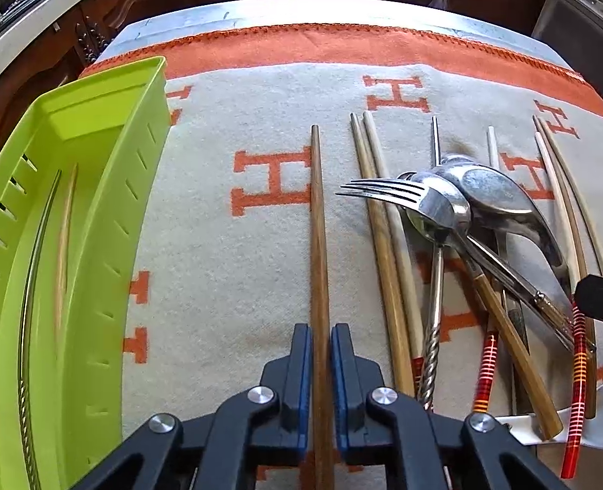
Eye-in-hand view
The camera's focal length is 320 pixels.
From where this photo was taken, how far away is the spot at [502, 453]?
5.0 centimetres
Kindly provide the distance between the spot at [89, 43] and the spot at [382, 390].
59.9 centimetres
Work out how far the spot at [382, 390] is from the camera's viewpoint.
7.9 centimetres
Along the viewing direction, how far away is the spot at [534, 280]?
13.7 centimetres
